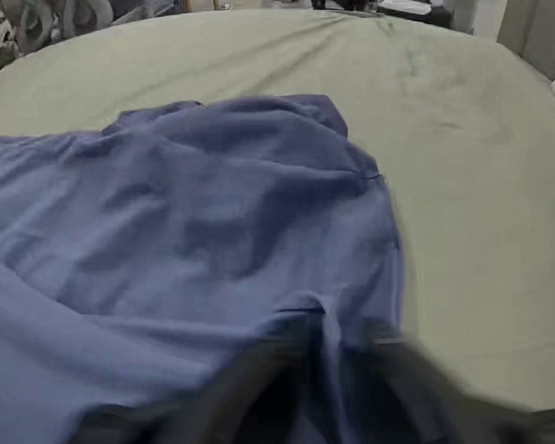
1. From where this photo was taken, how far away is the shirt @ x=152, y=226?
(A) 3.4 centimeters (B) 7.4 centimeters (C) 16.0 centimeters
(C) 16.0 centimeters
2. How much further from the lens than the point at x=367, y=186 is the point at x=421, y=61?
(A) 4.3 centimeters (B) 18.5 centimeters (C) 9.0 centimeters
(B) 18.5 centimeters
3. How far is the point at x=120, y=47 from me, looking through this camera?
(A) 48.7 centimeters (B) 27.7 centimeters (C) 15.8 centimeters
(A) 48.7 centimeters
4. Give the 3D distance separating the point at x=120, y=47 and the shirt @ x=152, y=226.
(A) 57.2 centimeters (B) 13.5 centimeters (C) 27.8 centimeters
(A) 57.2 centimeters
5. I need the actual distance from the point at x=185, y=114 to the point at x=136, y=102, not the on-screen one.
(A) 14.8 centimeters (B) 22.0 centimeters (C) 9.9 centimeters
(A) 14.8 centimeters
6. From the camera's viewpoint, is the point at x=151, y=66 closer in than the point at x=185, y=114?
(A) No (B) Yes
(A) No
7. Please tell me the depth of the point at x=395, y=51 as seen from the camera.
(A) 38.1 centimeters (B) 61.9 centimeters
(A) 38.1 centimeters
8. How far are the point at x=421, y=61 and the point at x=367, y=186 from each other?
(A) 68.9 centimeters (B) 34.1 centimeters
(B) 34.1 centimeters
